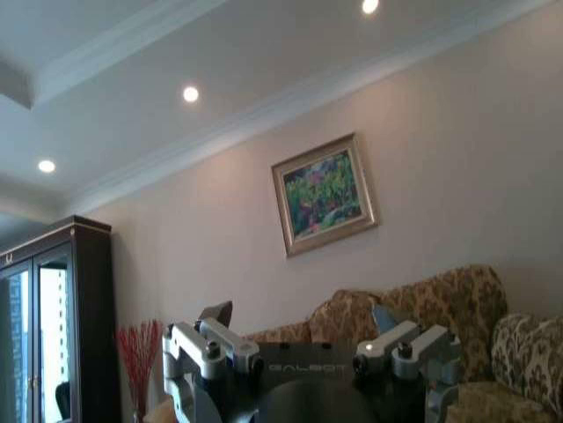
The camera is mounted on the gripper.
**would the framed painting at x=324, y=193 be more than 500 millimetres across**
yes

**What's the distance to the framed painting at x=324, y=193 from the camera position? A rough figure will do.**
It's 254 centimetres away.

